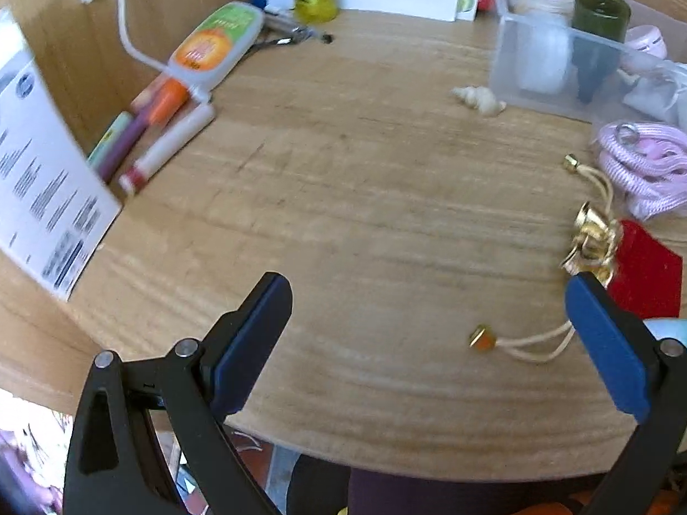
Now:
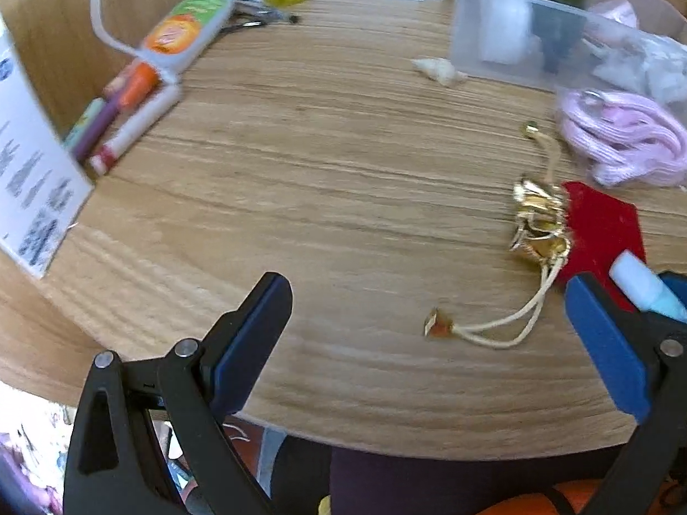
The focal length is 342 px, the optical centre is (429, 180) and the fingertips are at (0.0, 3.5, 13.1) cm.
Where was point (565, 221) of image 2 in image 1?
[614, 252]
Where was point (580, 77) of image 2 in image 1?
[612, 105]
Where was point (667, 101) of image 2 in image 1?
out of view
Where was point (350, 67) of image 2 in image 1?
[389, 92]
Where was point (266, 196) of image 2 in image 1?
[310, 228]
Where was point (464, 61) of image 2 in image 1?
[504, 90]
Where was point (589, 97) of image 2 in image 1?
[624, 129]
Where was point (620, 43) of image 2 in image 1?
[650, 72]
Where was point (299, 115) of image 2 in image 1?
[341, 142]
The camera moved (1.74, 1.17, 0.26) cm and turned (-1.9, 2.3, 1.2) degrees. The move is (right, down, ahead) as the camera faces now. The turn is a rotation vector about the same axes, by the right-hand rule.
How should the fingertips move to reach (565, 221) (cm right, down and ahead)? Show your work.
In image 1: (614, 252)
Lens distortion: too large to triangulate
Estimated depth ≈ 15.3 cm
Right of the camera ≈ 6.5 cm
Down from the camera ≈ 1.9 cm
From the fingertips = (right, down, depth) − fingertips = (6.5, 1.9, 15.3) − (0.0, 3.5, 13.1) = (6.5, -1.6, 2.2) cm
Would the fingertips close on that exact spot? no
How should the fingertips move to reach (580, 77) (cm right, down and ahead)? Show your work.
In image 1: (612, 105)
Lens distortion: too large to triangulate
Estimated depth ≈ 23.4 cm
Right of the camera ≈ 11.5 cm
Down from the camera ≈ -7.9 cm
From the fingertips = (right, down, depth) − fingertips = (11.5, -7.9, 23.4) − (0.0, 3.5, 13.1) = (11.5, -11.4, 10.3) cm
Would the fingertips close on that exact spot? no
